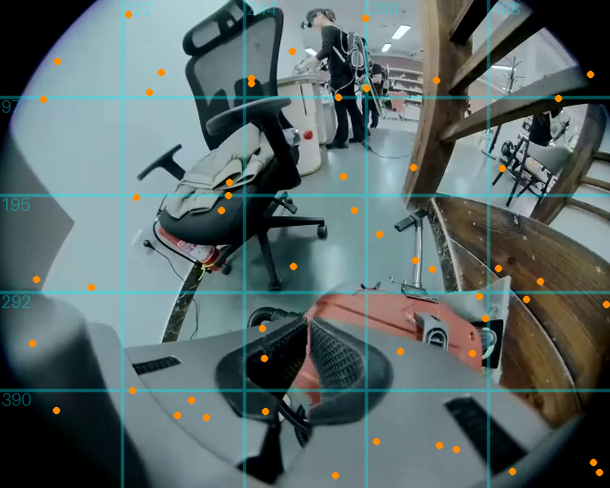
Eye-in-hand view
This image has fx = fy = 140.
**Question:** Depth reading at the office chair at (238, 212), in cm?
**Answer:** 31.3

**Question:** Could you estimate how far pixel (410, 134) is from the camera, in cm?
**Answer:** 163.5

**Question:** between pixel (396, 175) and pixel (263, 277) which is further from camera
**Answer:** pixel (396, 175)

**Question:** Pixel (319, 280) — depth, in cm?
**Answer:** 68.5

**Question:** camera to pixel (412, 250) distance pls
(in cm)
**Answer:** 67.3

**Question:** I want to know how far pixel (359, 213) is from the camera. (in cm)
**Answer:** 86.5

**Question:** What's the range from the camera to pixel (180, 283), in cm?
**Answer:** 66.5

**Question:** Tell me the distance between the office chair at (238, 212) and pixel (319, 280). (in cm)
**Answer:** 49.6

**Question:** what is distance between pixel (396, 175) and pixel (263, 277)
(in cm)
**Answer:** 127.3

